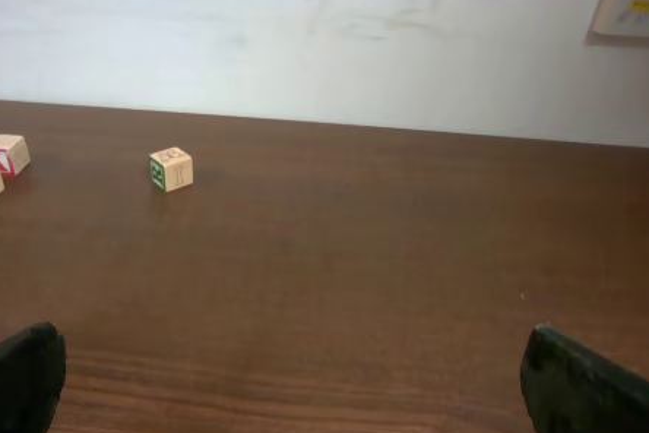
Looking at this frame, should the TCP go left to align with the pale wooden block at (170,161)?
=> yes
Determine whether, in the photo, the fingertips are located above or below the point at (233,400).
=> In the photo, the fingertips are above the point at (233,400).
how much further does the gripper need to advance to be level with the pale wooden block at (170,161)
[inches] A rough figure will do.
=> I'd say 14 inches.
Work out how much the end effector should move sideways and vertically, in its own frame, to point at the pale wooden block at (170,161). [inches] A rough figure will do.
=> Move the gripper 5 inches to the left and 4 inches down.
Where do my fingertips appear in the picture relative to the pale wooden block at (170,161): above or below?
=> The fingertips appear below the pale wooden block at (170,161) in the picture.
